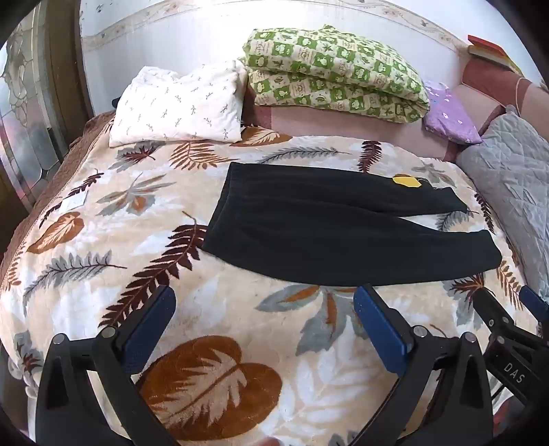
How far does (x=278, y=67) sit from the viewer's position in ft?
1.23

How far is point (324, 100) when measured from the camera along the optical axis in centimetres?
44.1

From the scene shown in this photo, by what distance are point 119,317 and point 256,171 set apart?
0.32 metres

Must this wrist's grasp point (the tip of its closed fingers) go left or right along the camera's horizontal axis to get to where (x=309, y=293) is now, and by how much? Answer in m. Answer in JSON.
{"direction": "right", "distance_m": 0.052}

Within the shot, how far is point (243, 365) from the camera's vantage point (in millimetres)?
164

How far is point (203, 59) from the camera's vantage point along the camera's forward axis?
2.129ft

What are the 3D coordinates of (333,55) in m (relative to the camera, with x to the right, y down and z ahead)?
(0.149, -0.365, 0.330)

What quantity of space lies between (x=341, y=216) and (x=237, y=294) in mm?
183

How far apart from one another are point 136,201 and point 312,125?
48.2cm

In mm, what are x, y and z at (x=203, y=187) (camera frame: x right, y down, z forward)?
(-106, -65, 361)

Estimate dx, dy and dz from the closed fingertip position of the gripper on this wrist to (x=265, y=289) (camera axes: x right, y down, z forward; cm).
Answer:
(0.1, 3.8, 9.9)

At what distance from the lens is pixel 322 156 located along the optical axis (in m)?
0.46

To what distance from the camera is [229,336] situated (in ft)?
0.61

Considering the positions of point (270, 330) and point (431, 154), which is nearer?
point (270, 330)

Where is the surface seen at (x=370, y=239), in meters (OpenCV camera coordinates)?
(0.151, 0.022, 0.271)

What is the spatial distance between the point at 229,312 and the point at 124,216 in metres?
0.24

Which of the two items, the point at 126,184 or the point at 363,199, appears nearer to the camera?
the point at 363,199

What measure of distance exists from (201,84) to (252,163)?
0.982ft

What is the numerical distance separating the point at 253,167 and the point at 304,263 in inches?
8.63

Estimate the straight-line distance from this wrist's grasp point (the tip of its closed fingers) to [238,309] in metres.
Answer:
0.10

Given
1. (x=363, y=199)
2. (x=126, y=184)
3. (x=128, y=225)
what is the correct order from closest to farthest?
(x=128, y=225) < (x=363, y=199) < (x=126, y=184)

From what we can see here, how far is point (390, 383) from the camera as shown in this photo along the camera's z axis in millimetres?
139

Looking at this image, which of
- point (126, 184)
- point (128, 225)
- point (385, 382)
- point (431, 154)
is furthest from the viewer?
point (431, 154)

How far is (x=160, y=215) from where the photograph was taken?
0.30 metres

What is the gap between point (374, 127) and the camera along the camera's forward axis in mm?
506

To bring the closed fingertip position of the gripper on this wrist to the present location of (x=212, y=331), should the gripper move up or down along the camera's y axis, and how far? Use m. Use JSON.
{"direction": "down", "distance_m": 0.073}
